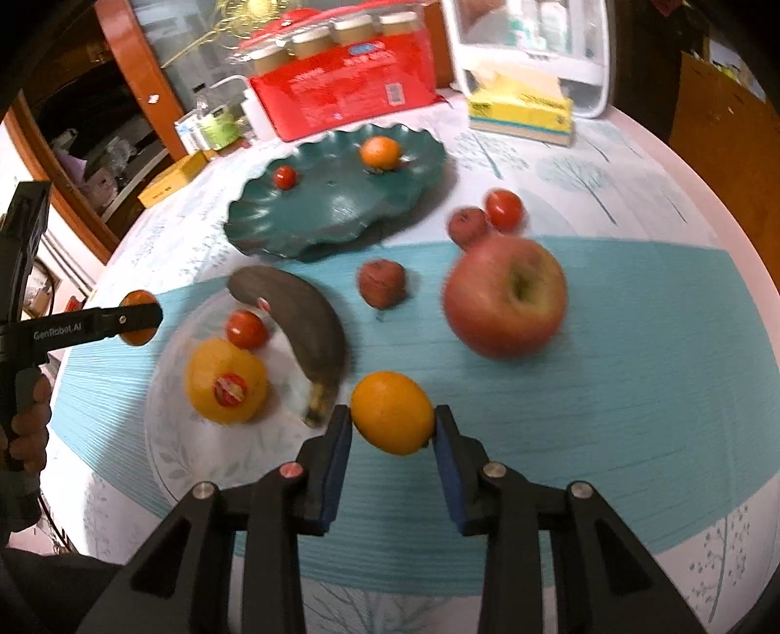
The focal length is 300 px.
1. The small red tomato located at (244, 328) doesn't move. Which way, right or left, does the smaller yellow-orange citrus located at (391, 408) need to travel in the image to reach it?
Left.
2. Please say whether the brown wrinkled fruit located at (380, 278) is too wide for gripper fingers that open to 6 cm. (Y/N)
N.
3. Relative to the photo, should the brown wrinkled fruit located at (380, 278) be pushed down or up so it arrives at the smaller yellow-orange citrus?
Down.
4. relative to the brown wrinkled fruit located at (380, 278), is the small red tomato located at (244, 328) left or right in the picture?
Left.
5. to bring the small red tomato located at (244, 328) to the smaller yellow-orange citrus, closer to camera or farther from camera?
Closer.
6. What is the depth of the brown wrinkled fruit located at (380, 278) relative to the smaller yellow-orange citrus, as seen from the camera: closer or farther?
Farther.
